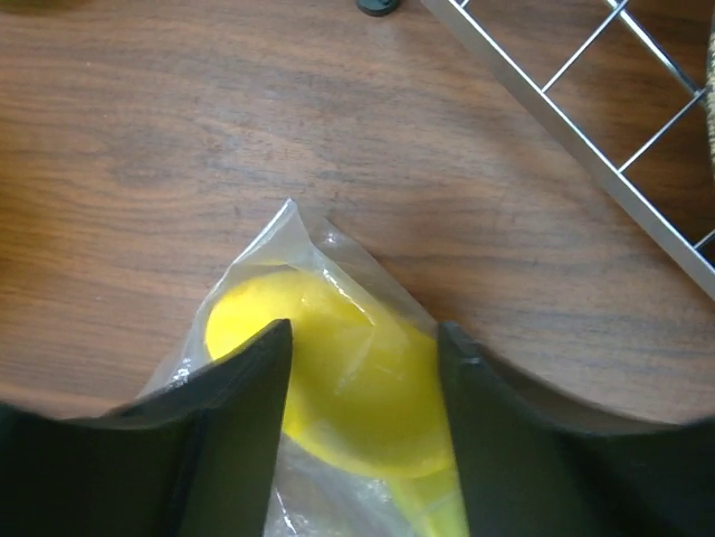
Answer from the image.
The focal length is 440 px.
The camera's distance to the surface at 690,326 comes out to 19cm.
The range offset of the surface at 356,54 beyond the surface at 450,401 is 6cm.
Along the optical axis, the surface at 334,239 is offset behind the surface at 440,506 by 5cm.
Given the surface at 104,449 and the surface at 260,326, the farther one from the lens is the surface at 260,326.
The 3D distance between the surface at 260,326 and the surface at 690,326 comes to 18cm.
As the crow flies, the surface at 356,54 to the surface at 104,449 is 19cm.
